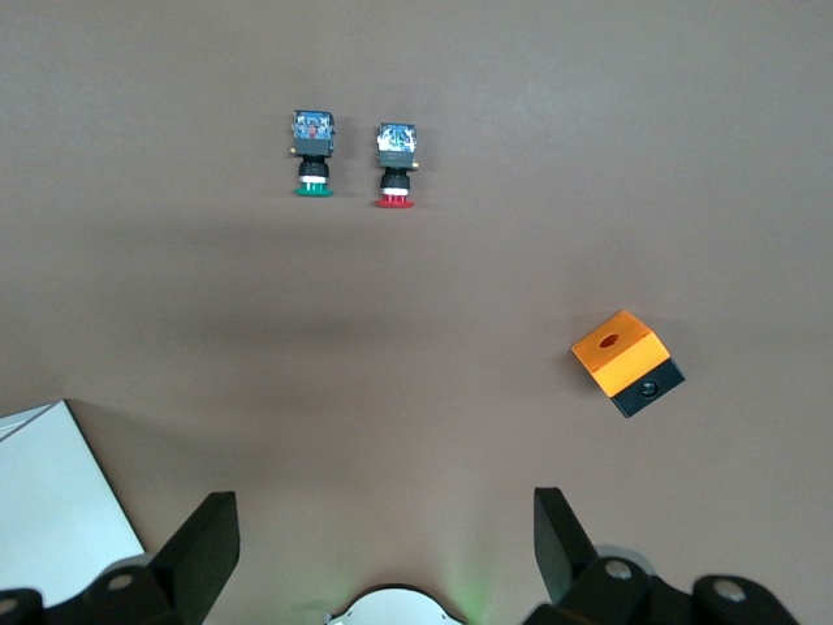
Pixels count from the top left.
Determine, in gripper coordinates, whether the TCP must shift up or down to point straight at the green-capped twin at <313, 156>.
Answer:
up
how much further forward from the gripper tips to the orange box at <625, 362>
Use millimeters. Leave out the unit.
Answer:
324
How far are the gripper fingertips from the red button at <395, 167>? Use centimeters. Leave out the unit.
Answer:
37.7
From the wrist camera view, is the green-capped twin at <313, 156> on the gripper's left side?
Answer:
Yes
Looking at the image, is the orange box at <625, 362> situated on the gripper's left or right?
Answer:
right
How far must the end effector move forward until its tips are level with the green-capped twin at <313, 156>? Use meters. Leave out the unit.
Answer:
0.344
